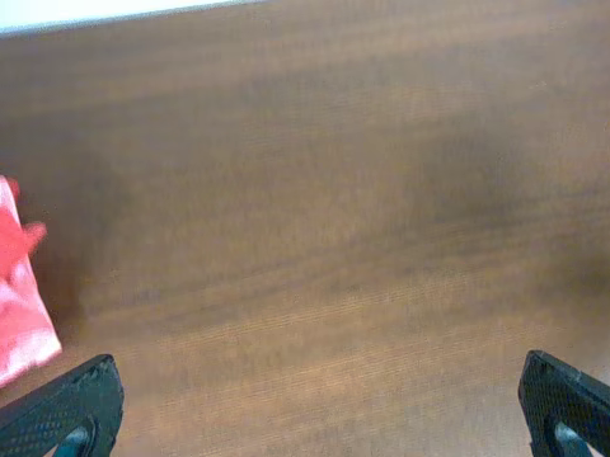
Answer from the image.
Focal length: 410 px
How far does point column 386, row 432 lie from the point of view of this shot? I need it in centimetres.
30.8
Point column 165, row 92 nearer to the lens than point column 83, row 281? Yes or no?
No
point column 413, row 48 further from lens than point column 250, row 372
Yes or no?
Yes
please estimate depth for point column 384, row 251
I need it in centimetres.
37.6
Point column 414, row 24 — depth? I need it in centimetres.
52.0
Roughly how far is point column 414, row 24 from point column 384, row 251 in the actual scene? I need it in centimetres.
32.4
